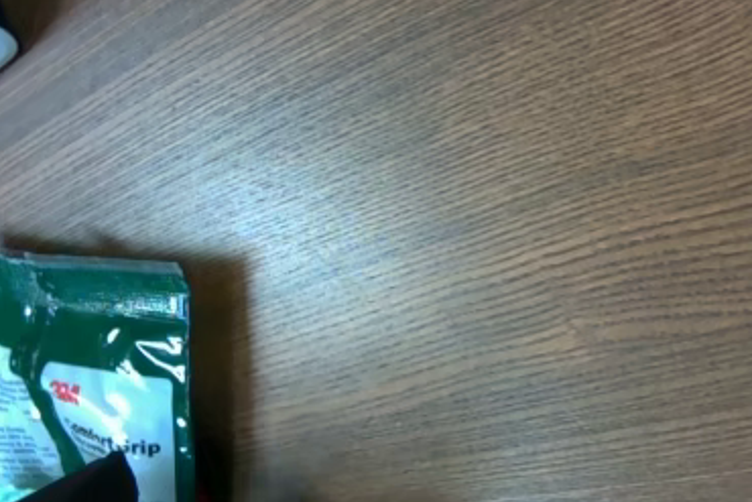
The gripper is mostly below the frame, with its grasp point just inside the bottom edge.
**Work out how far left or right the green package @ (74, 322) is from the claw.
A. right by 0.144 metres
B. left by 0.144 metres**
B. left by 0.144 metres

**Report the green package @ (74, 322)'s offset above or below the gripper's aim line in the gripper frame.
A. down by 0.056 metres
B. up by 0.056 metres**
A. down by 0.056 metres

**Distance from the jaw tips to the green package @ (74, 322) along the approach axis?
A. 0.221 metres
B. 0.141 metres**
B. 0.141 metres

